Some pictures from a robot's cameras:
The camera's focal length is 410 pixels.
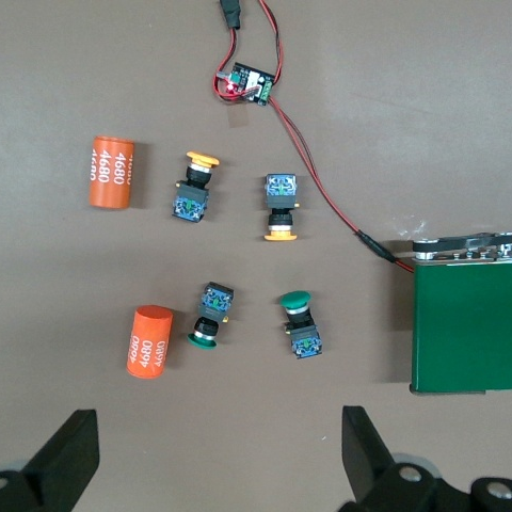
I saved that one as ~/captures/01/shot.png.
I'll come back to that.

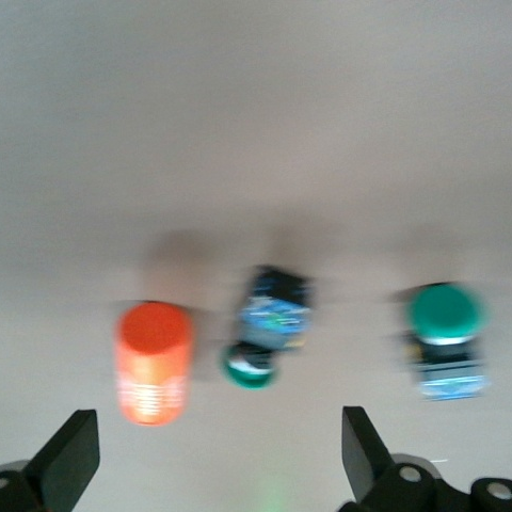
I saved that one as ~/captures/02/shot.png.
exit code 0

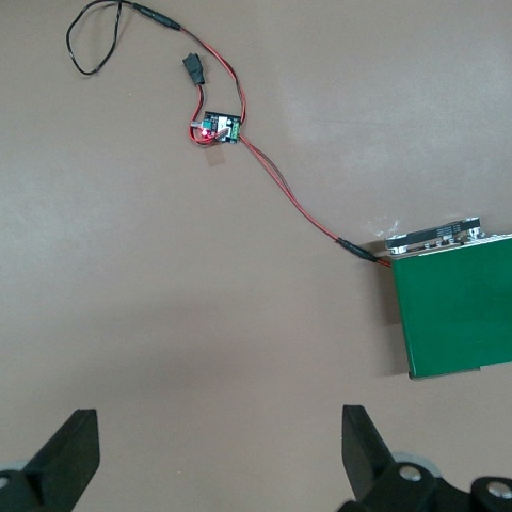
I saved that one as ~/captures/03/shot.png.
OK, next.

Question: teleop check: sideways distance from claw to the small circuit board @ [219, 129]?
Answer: left 2.8cm

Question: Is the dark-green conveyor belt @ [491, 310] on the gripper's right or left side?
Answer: right

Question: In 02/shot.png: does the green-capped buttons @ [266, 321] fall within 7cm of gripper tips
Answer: no

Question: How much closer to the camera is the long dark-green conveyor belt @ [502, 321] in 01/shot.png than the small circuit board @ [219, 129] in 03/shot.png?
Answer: 9.4cm

